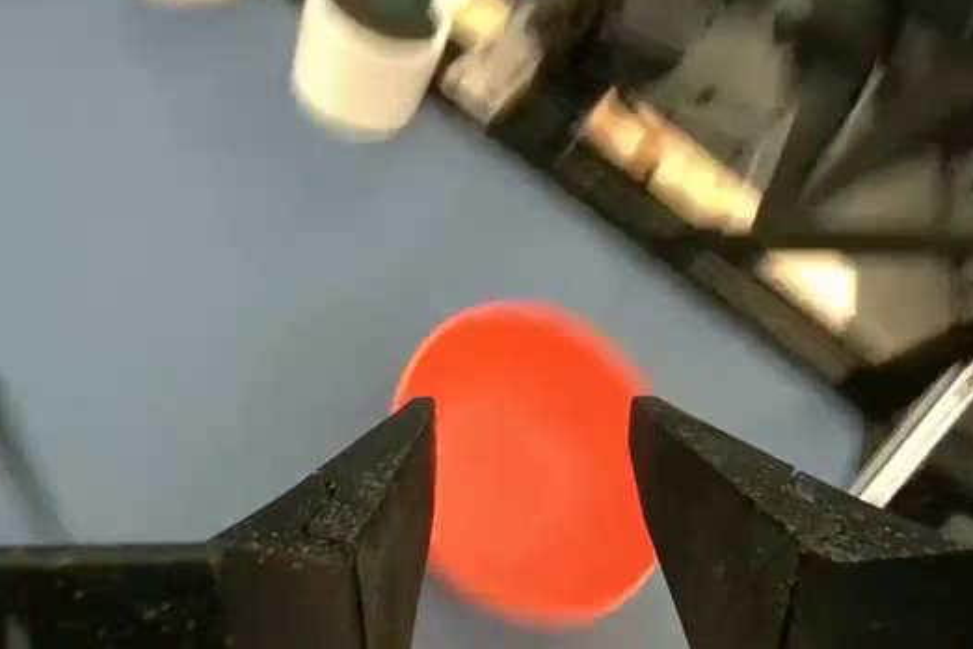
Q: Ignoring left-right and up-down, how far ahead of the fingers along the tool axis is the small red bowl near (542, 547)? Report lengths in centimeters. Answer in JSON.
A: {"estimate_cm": 16.0}
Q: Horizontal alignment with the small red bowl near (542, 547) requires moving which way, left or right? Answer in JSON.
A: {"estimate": "right"}
